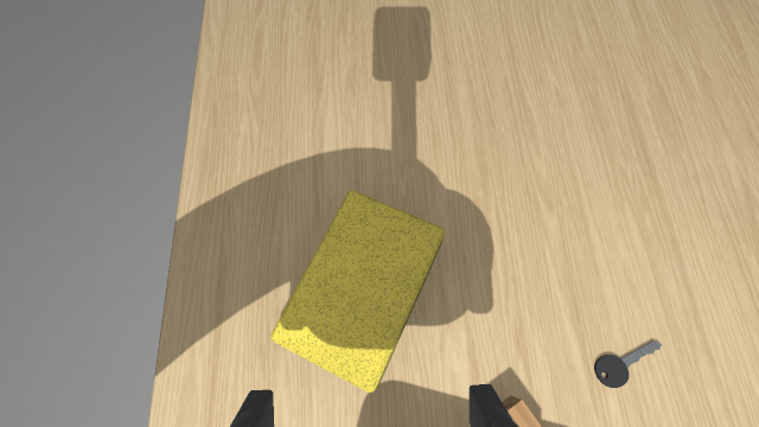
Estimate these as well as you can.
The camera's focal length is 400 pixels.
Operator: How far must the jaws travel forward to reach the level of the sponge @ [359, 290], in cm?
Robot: 9.2 centimetres.
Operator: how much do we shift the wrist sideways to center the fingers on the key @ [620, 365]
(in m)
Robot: 0.158 metres to the right.
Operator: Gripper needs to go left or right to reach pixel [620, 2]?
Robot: Right.
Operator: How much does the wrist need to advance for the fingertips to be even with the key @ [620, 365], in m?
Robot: 0.078 metres.
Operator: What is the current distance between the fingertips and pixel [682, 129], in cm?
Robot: 31.1 centimetres.
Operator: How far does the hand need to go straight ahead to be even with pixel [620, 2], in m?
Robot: 0.202 metres.
